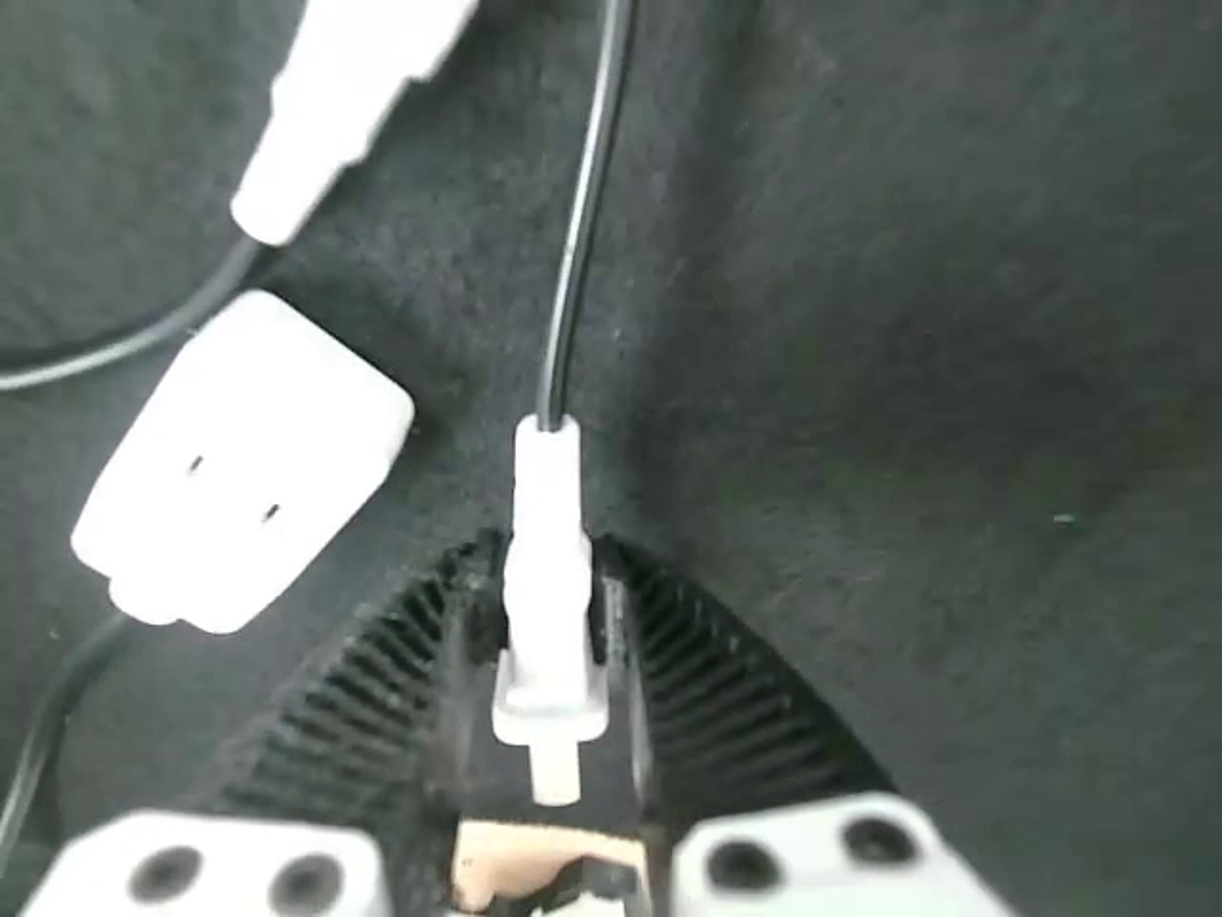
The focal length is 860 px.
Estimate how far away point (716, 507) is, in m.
0.139
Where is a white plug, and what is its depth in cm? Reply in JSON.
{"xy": [550, 488], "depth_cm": 11.8}
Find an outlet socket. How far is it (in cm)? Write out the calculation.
Pixel: (239, 469)
Edges: (142, 411), (325, 546)
Size in pixels = √((325 - 142)² + (546 - 411)²) = 227 px
Real size ≈ 3.0 cm
Distance from the camera = focal length × real size / size in pixels = 860 × 3.0 / 227 = 11.4 cm
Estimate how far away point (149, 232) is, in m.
0.119
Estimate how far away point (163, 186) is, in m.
0.116
